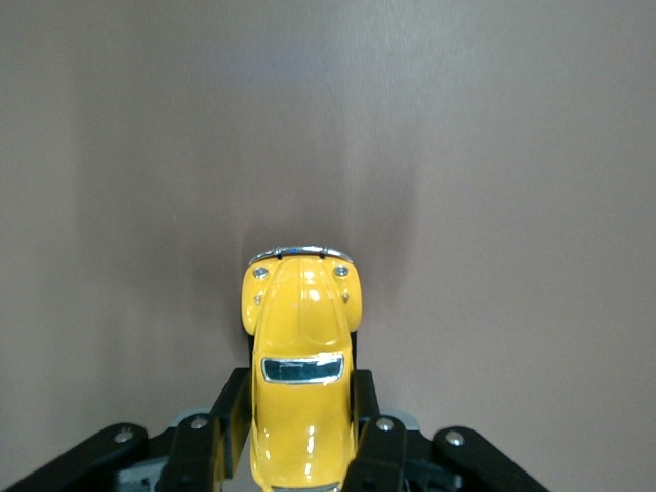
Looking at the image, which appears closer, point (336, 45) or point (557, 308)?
point (336, 45)

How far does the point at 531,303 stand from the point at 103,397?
0.194 m

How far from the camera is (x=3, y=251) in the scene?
161mm

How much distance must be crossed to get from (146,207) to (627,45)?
209mm

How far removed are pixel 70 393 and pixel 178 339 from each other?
54 millimetres

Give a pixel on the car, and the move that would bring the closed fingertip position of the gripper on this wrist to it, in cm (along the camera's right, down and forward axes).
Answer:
(299, 380), offset (0.0, -1.4, -2.7)

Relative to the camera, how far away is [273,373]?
5.38 inches

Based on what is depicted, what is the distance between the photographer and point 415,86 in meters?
0.160

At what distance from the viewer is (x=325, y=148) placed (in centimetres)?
16.2

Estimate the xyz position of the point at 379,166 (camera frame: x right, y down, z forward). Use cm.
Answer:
(2.0, -3.3, 16.4)

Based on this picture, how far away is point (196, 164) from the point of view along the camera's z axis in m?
0.160

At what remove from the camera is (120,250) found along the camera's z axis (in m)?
0.164

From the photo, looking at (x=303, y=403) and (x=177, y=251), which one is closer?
(x=303, y=403)

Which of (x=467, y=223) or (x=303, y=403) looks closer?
(x=303, y=403)

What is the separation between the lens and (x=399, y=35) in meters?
0.157

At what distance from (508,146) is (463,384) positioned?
0.107 m

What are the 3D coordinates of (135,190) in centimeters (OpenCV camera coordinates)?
(-7.9, -2.3, 16.1)

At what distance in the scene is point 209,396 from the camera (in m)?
0.175
